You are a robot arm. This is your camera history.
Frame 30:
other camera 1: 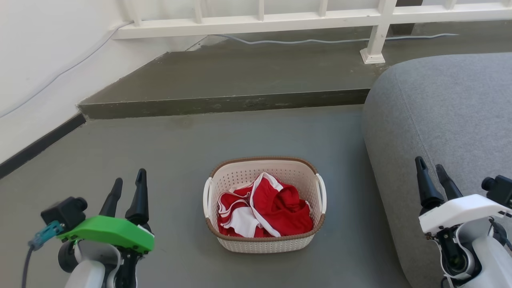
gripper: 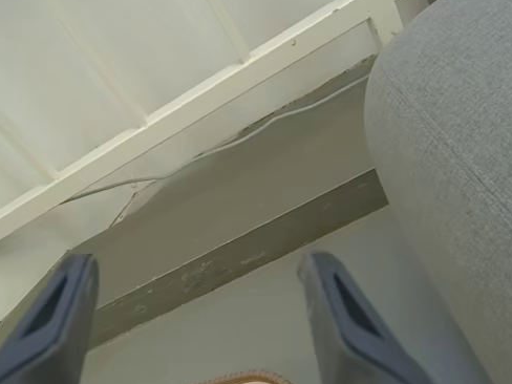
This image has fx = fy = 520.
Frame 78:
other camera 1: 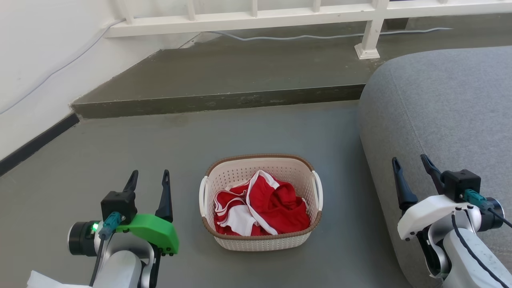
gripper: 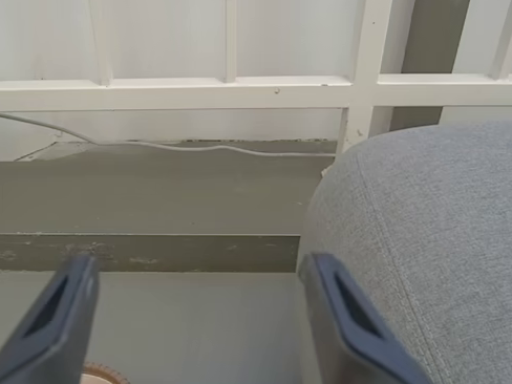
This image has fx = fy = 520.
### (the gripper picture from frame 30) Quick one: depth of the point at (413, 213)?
429 mm

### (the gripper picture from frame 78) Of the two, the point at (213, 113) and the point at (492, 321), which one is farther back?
the point at (213, 113)

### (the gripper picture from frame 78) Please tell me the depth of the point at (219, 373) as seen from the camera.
654 mm

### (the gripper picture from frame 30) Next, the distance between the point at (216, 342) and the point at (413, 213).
445 mm

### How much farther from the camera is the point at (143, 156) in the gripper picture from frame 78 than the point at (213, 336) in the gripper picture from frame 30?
229 mm

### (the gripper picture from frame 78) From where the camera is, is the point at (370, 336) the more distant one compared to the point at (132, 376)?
no

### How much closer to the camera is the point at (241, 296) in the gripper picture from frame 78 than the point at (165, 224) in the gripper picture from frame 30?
193 mm

